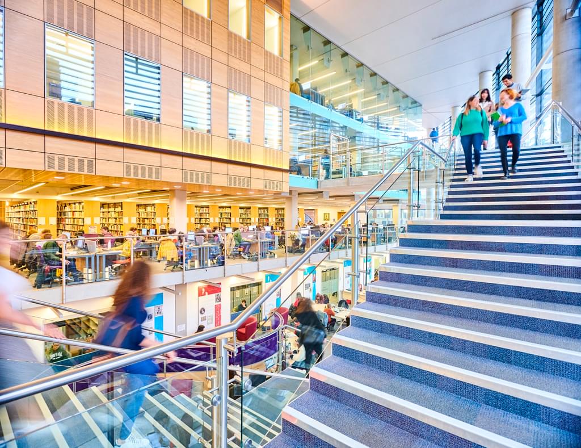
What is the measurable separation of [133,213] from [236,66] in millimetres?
11560

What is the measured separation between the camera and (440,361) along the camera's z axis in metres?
2.08

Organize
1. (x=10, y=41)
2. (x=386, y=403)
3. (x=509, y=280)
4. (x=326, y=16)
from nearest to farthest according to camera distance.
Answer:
(x=386, y=403), (x=509, y=280), (x=10, y=41), (x=326, y=16)

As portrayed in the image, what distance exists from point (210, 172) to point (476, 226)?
7.78 metres

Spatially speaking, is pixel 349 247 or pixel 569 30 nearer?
pixel 349 247

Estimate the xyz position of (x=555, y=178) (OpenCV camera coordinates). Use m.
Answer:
(3.95, -0.69, 4.50)

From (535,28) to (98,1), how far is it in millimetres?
16127

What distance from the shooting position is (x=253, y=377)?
2.24m

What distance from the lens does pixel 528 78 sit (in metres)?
11.5

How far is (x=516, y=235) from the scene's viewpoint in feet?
10.5

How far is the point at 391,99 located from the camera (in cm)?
2062

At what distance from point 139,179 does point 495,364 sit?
8401 millimetres

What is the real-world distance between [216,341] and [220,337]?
4 centimetres

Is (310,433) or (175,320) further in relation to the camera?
(175,320)

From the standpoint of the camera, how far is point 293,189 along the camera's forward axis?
13695 millimetres

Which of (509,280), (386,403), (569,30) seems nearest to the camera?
(386,403)

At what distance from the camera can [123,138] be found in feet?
25.3

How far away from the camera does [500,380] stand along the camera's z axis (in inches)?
71.6

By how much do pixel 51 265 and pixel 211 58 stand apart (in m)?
7.26

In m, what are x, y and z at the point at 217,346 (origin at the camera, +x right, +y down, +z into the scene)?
(-0.46, 0.77, 1.90)

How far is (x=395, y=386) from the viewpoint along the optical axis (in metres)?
2.08

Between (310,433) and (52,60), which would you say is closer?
(310,433)

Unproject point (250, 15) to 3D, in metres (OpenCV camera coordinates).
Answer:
(-1.39, -7.21, 10.44)
